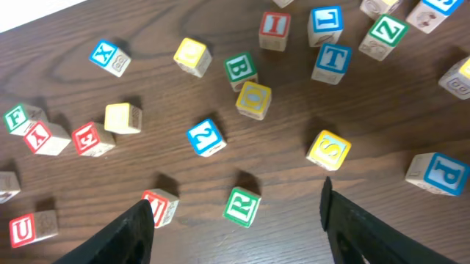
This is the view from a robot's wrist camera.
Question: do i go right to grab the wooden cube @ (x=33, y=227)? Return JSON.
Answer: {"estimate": false}

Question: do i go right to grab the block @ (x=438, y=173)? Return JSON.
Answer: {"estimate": true}

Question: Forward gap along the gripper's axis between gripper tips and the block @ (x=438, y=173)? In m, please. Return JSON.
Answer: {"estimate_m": 0.104}

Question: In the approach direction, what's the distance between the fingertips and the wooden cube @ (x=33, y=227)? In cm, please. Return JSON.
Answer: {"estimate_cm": 12.1}

